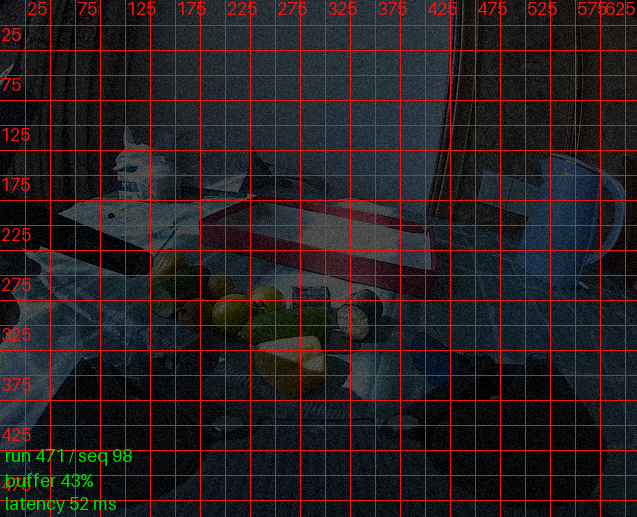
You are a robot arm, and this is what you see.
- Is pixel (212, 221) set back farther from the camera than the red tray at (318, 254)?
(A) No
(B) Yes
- (B) Yes
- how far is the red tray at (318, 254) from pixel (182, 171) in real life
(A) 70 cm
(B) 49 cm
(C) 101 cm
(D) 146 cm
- (B) 49 cm
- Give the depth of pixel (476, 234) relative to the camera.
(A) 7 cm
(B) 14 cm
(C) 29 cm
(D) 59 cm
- (D) 59 cm
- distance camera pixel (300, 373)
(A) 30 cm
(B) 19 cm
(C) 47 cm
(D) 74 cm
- (B) 19 cm
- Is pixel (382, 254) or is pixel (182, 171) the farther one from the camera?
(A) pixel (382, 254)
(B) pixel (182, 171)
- (B) pixel (182, 171)
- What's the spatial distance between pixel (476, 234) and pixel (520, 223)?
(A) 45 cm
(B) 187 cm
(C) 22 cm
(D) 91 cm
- (C) 22 cm
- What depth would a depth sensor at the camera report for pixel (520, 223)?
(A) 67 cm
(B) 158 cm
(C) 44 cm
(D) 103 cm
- (A) 67 cm
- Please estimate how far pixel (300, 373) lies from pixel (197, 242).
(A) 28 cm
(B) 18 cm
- (A) 28 cm
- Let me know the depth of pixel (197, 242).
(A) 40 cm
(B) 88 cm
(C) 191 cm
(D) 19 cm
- (A) 40 cm
